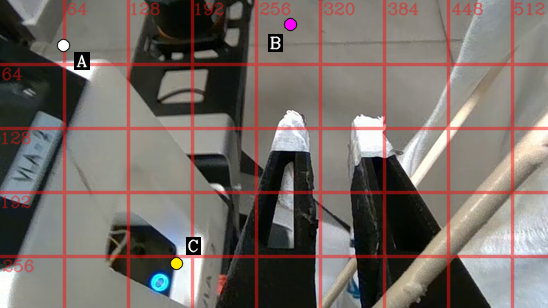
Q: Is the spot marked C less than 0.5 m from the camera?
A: Yes
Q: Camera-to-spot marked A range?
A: Close to 1.210 m.
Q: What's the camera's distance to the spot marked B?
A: Somewhere near 1.130 m.
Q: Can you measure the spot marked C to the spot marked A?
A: About 1.103 m.
